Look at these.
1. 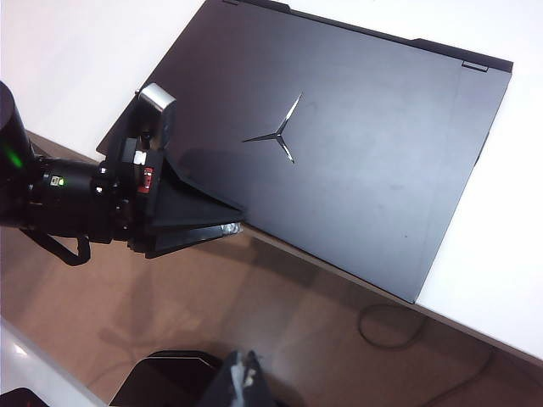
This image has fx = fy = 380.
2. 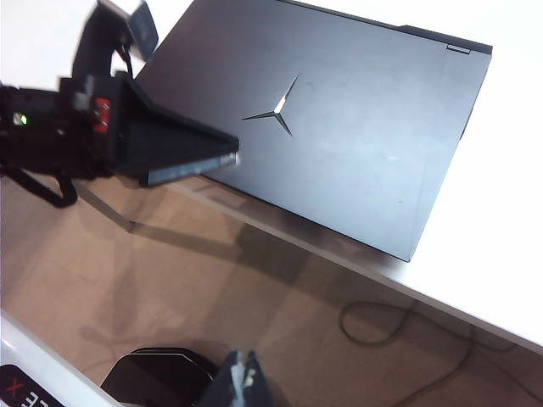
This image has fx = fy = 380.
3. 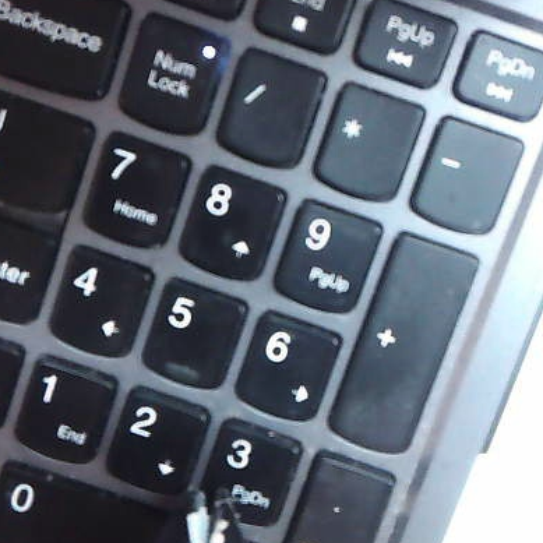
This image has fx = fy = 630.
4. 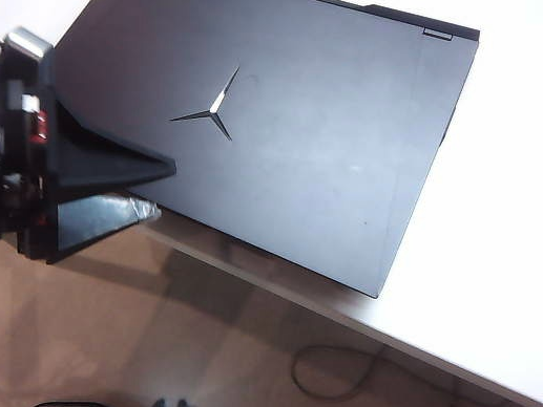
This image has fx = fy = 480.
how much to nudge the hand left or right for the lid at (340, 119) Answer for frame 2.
2.7 inches right
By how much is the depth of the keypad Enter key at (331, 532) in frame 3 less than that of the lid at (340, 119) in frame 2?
11.7 inches
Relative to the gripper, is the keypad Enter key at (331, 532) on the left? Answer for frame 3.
no
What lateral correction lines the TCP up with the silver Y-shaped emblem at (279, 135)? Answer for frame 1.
0.2 inches right
